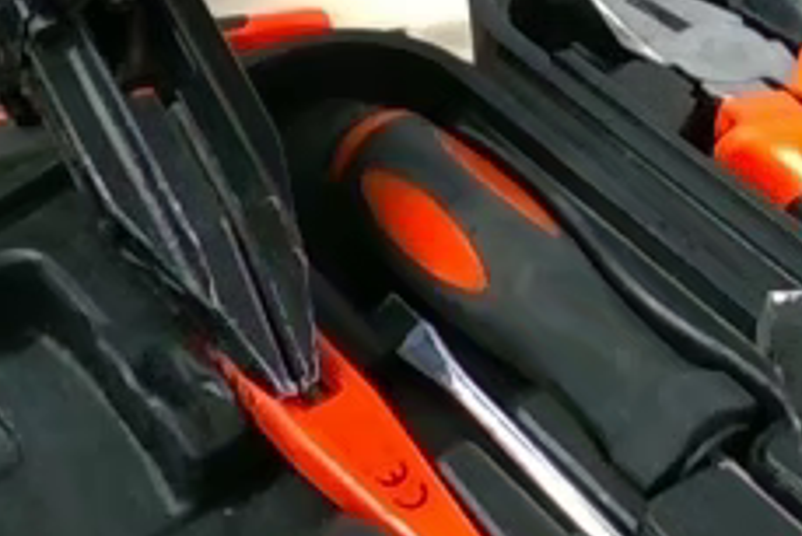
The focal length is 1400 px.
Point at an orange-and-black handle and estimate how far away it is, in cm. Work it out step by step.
Position in the image: (471, 243)
Edges: (479, 346), (568, 242)
Span in pixels = √((568 - 479)² + (346 - 242)²) = 137 px
True span ≈ 2.3 cm
Distance from the camera = focal length · true span / span in pixels = 1400 · 2.3 / 137 = 23.5 cm
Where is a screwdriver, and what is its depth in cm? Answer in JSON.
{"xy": [341, 436], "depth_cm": 21.8}
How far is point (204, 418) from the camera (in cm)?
22.6
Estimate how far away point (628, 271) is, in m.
0.233
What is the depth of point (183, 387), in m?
0.228
